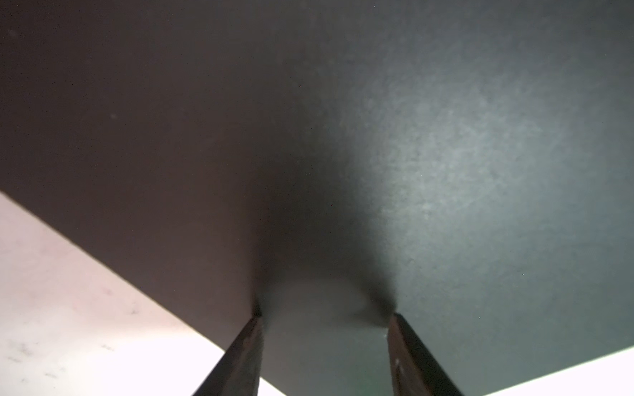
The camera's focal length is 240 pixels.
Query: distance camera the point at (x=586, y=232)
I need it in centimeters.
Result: 7.9 cm
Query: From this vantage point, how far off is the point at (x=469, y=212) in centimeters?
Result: 7.4 cm
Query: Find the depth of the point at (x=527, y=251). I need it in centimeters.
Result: 8.3 cm
